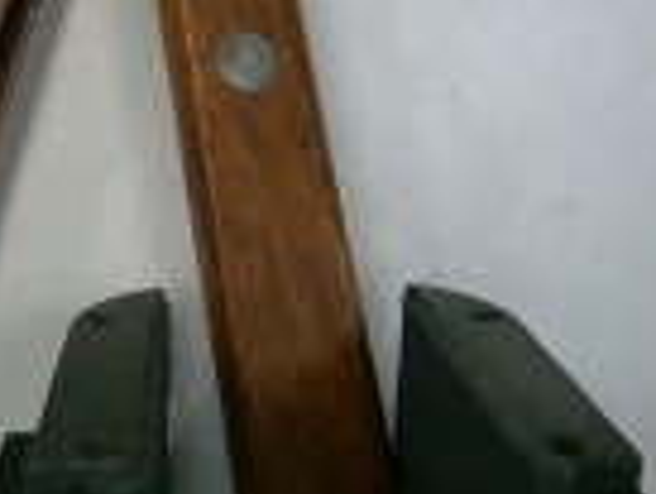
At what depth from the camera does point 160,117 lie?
0.375ft

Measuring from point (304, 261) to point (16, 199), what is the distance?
3.7cm

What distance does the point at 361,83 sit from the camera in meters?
0.118

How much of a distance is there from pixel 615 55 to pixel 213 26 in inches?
1.88

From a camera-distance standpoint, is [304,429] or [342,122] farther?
[342,122]

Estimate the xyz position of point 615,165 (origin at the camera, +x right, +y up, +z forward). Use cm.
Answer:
(3.1, 0.9, 12.1)

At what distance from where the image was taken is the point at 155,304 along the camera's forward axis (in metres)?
0.099

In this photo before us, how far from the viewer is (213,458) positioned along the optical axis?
110 millimetres

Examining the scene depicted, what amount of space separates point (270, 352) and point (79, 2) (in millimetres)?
49

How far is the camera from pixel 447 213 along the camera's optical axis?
0.117 meters

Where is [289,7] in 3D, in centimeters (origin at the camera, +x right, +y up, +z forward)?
(-0.4, 2.4, 10.4)

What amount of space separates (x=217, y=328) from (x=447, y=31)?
0.157 feet

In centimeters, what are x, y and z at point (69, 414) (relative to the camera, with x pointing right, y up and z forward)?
(-1.9, -1.2, 7.4)

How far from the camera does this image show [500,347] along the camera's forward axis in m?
0.085

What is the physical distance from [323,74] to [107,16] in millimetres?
25

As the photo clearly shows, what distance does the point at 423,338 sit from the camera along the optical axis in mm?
91

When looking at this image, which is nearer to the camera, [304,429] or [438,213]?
[304,429]

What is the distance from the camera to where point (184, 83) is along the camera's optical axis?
0.102 metres

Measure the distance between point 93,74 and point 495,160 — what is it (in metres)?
0.046

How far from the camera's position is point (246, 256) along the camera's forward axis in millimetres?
91
